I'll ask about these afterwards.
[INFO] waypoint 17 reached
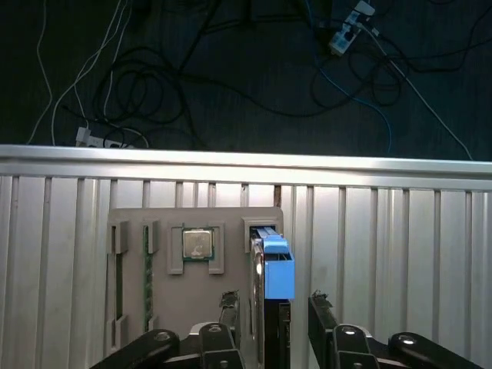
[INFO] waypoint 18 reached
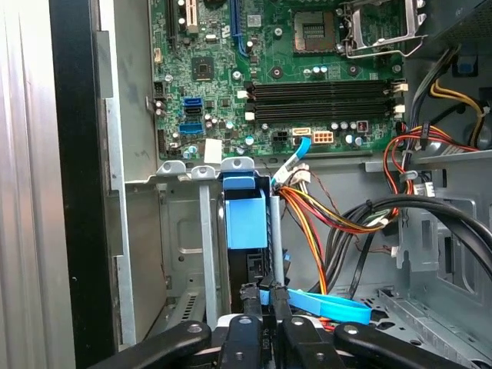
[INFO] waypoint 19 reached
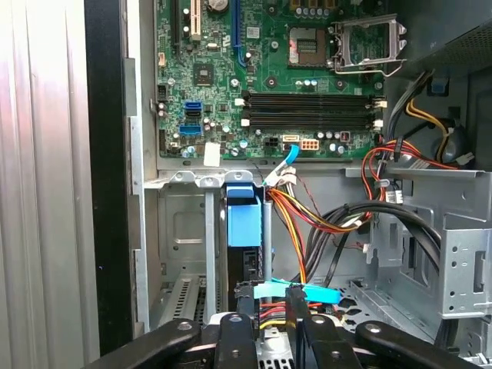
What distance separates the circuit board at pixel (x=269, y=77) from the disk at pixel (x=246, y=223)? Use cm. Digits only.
20
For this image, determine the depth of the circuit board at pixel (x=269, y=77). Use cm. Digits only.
32
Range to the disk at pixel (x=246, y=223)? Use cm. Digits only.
19
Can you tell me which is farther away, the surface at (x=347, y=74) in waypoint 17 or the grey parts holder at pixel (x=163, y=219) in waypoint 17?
surface at (x=347, y=74) in waypoint 17
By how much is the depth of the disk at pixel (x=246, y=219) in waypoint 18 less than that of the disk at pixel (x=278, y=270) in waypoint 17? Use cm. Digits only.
5
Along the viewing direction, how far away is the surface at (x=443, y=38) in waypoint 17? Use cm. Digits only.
123
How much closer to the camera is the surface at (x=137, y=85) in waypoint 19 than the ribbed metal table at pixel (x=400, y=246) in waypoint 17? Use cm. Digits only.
20
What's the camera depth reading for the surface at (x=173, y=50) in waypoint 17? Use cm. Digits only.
120
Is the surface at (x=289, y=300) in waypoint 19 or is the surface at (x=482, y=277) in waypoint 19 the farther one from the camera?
surface at (x=482, y=277) in waypoint 19
